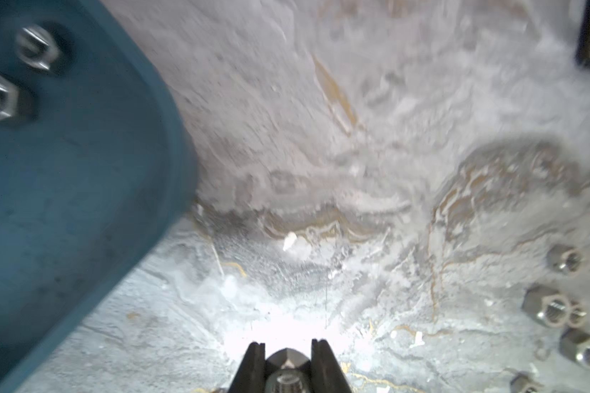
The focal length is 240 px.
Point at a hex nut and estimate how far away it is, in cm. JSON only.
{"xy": [566, 259], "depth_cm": 17.8}
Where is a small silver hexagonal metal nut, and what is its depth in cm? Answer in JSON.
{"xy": [2, 102], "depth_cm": 13.2}
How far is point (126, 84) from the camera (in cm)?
14.1
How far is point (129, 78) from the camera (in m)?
0.14
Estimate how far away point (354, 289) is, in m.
0.17
